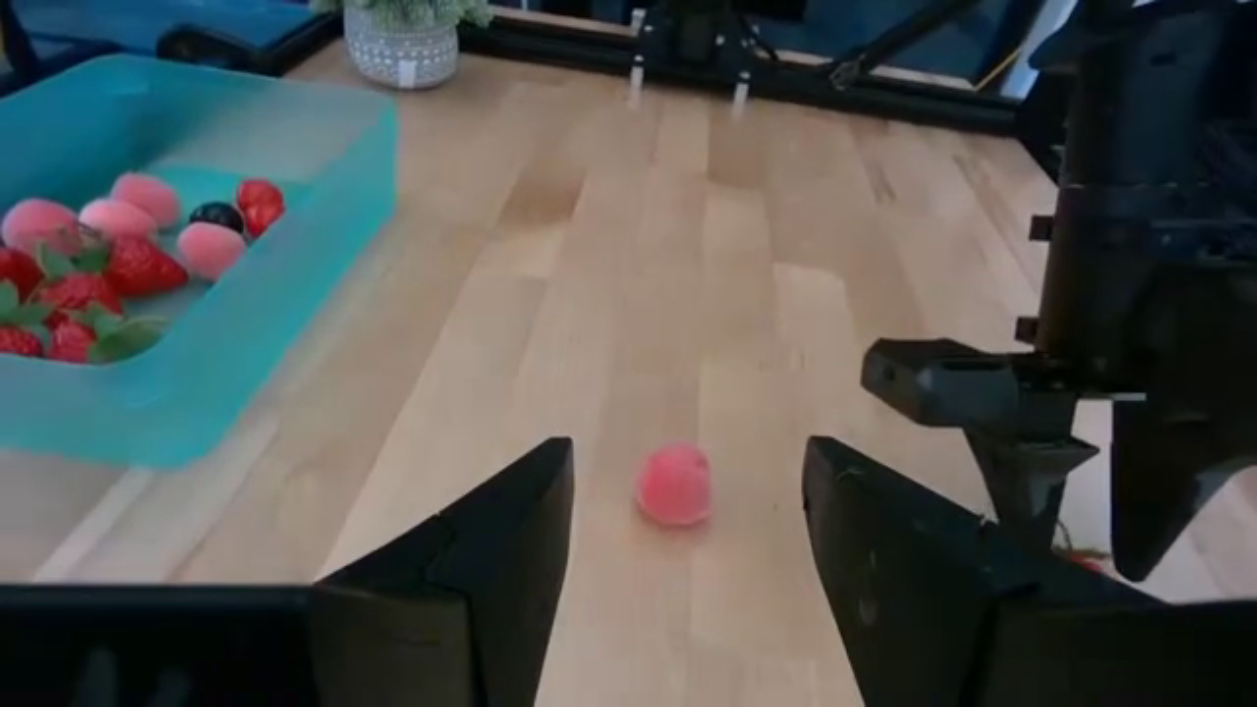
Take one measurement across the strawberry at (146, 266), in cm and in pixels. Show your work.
Physical size ≈ 2.9 cm
Opposite edges: (146, 238), (146, 295)
Size in the image = 295 - 238 = 57 px
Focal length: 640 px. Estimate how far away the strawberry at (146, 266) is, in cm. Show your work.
Depth = focal length · physical size / size in the image = 640 · 2.9 / 57 = 32.6 cm
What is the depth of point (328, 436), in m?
0.28
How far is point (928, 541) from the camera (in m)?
0.07
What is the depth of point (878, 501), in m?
0.08
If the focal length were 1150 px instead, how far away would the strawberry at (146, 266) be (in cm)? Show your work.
Depth = focal length · physical size / size in the image = 1150 · 2.9 / 57 = 58.5 cm
